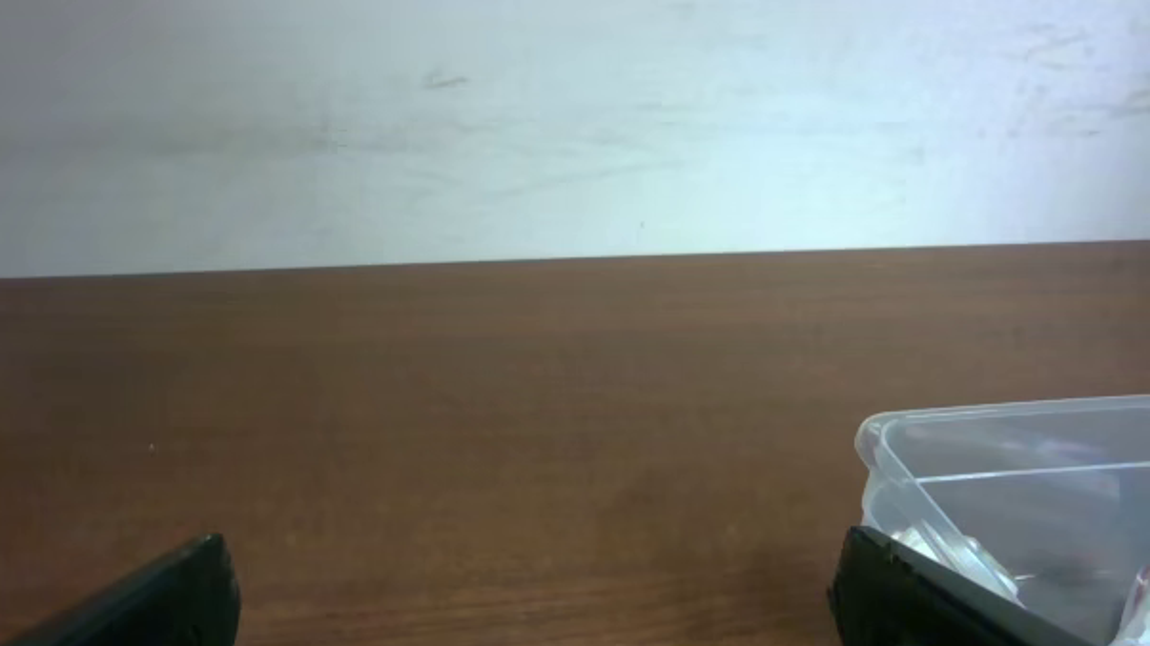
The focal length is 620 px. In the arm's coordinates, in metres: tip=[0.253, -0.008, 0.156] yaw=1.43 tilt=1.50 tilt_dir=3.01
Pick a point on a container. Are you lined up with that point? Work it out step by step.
Container: at (1021, 477)
Spot straight below the gripper: below the picture
Error right in the picture ~ 0.202 m
Error up in the picture ~ 0.133 m
Picture right, in the arm's axes = (cos(yaw), sin(yaw)) = (cos(1.43), sin(1.43)) = (0.140, 0.990)
Picture up, in the arm's axes = (-sin(yaw), cos(yaw)) = (-0.990, 0.140)
Move = error right * picture right + error up * picture up = 0.202 * (0.140, 0.990) + 0.133 * (-0.990, 0.140) = (-0.103, 0.219) m
New position = tip + move = (0.253, -0.008) + (-0.103, 0.219) = (0.150, 0.211) m
Length of the move = sqrt((-0.103)**2 + 0.219**2) = 0.242 m
Lined up (within 0.02 m)? 0.242 >= 0.02, so no
